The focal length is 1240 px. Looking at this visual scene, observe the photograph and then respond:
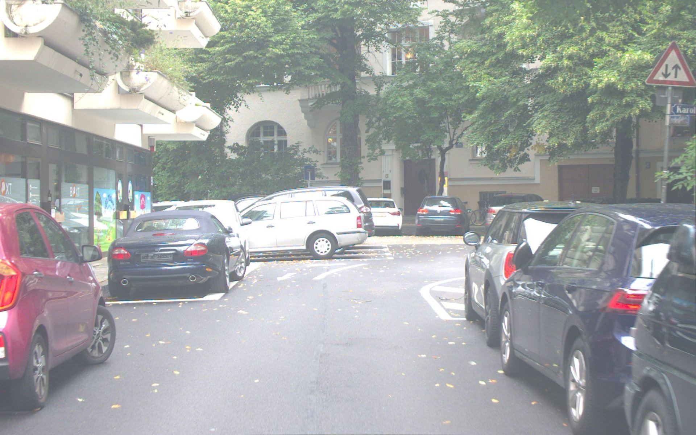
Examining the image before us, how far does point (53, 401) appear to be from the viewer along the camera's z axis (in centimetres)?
880

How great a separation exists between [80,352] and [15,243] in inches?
58.9

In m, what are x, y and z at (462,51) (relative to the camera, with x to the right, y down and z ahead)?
(4.28, -5.88, 45.42)

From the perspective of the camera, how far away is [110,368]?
10994 millimetres

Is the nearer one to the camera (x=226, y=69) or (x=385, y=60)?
(x=226, y=69)

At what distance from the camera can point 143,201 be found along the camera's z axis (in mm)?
32875

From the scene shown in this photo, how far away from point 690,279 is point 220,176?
47756 mm

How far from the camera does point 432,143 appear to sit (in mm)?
55388

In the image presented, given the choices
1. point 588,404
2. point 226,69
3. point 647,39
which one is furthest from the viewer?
point 226,69

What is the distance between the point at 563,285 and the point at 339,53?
134 feet

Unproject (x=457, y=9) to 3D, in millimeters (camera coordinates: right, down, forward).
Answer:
(4878, -8796, 54149)

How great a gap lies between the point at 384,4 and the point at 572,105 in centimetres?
990

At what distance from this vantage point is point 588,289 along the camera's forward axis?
7.90m

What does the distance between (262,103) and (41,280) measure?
51.6 m

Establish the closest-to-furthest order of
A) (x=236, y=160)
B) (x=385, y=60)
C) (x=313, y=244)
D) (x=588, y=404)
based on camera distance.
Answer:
(x=588, y=404)
(x=313, y=244)
(x=236, y=160)
(x=385, y=60)

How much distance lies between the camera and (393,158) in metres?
56.5

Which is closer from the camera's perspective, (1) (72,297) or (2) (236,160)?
(1) (72,297)

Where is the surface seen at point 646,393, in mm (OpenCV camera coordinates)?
(1385, 827, 5720)

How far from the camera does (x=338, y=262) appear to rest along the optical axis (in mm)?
26139

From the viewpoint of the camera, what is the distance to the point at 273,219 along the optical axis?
28668 mm

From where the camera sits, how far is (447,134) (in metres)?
45.9

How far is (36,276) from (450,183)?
47.4 meters
